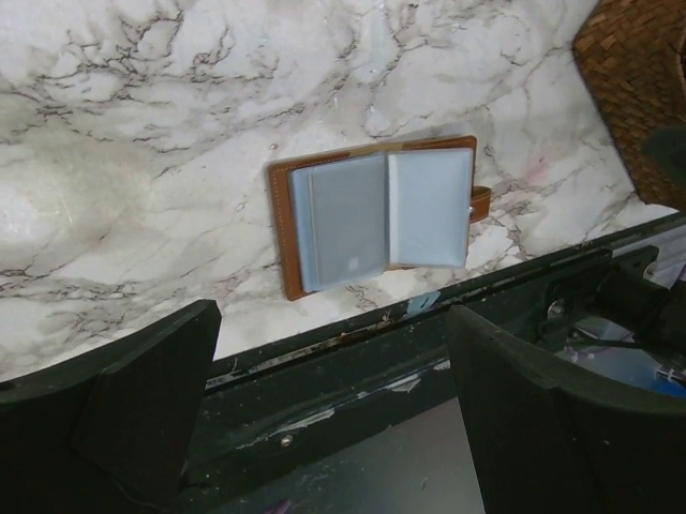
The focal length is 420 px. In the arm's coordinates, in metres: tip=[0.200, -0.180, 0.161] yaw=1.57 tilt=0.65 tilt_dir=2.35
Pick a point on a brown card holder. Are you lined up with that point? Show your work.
Brown card holder: pixel (280, 170)
Spot straight below the gripper: (225, 204)
Offset right in the image ~ 0.037 m
Offset up in the image ~ 0.019 m
Image right, in the arm's axes = (cos(yaw), sin(yaw)) = (cos(1.57), sin(1.57)) = (0.001, 1.000)
Image up, in the arm's axes = (-sin(yaw), cos(yaw)) = (-1.000, 0.001)
Move = offset right * image right + offset up * image up = 0.037 * (0.001, 1.000) + 0.019 * (-1.000, 0.001) = (-0.019, 0.037) m
New position = tip + move = (0.200, -0.180) + (-0.019, 0.037) = (0.181, -0.143) m
Length of the move = sqrt((-0.019)**2 + 0.037**2) = 0.042 m
Lined up (within 0.02 m)? 0.042 >= 0.02, so no
